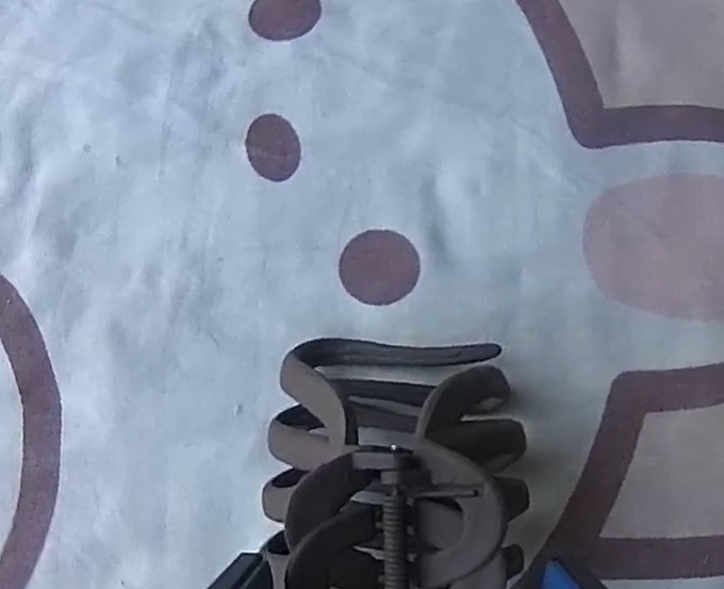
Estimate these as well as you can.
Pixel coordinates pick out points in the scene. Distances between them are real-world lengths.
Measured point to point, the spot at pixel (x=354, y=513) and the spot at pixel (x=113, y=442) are 9.6 cm apart.
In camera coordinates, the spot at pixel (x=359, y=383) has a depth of 17.1 cm.
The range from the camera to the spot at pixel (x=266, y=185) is 22.0 cm.
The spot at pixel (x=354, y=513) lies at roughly 14.0 cm from the camera.
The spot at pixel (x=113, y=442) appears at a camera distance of 20.8 cm.
